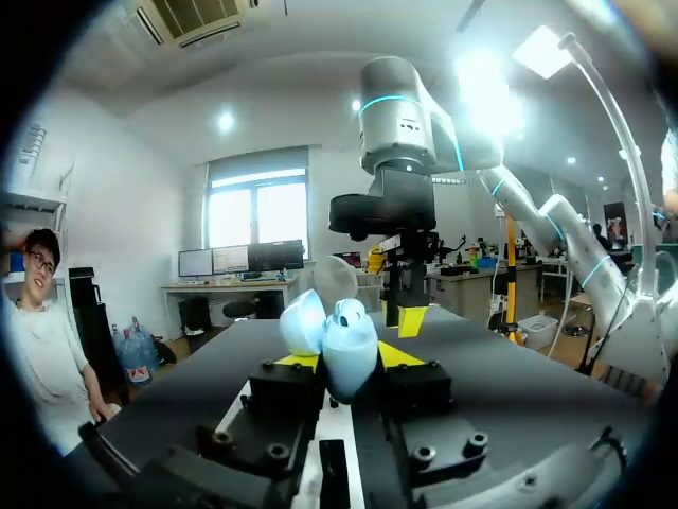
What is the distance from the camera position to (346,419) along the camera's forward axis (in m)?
0.21

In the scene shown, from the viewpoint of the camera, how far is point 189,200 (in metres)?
2.60

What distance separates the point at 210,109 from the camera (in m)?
1.59

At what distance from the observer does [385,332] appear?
52.3cm

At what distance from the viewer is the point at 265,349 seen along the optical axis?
1.443 ft

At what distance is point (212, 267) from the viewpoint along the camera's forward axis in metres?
2.32

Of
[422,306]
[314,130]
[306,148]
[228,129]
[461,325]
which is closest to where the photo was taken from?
[422,306]

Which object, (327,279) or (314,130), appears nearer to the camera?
(327,279)

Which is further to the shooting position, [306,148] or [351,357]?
[306,148]

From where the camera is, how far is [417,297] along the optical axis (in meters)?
0.21

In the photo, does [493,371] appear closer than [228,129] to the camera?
Yes

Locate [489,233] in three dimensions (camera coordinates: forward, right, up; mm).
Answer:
(2769, 2053, 370)

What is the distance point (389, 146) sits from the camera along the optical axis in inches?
8.44

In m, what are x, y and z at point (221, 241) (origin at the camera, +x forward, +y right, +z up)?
(2.779, -1.790, 0.254)

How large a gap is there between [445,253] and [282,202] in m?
2.17

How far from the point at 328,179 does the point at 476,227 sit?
215.7cm

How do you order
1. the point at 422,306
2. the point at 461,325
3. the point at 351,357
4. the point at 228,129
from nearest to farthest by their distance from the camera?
the point at 351,357, the point at 422,306, the point at 461,325, the point at 228,129

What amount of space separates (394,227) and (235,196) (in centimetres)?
320.3

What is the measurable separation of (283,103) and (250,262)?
1.80 m

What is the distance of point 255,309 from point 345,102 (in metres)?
2.32

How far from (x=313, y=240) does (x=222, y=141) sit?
5.920 ft

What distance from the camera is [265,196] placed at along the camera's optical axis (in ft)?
9.39

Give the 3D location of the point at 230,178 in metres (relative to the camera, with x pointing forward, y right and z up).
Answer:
(2.752, -1.714, 1.166)
